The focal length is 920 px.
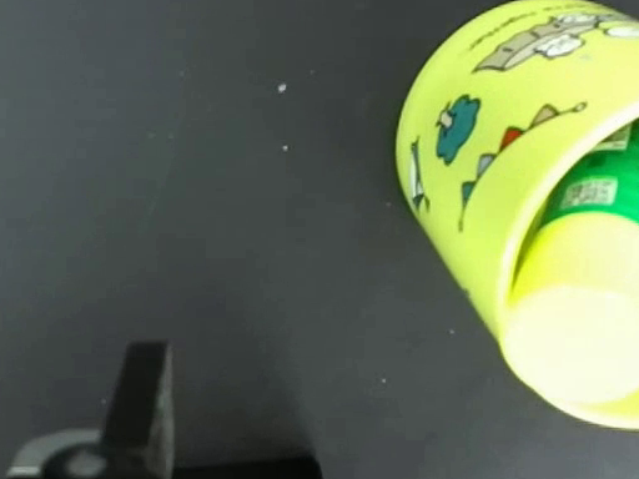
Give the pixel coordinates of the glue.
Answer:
(588, 311)

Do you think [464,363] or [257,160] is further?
[464,363]

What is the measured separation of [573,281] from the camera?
0.631 ft

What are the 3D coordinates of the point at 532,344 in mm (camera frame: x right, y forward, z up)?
(45, 198, -23)

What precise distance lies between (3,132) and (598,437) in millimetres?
243

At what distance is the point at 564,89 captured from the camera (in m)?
0.209

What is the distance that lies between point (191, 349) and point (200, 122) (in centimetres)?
8.0

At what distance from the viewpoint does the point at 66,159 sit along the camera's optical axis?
0.271m

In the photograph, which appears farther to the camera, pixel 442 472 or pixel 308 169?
pixel 442 472

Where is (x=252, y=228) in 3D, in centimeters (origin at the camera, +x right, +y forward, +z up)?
(-2.2, 29.2, 0.3)

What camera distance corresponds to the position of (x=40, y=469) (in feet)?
0.370

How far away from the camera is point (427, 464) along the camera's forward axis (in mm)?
346

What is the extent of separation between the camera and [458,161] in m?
0.234

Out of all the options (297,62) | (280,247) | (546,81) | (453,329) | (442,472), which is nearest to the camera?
(546,81)

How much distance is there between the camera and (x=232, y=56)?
0.878ft

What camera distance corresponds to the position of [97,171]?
0.274 meters

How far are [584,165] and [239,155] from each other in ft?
0.344

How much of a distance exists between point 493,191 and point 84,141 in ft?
0.410
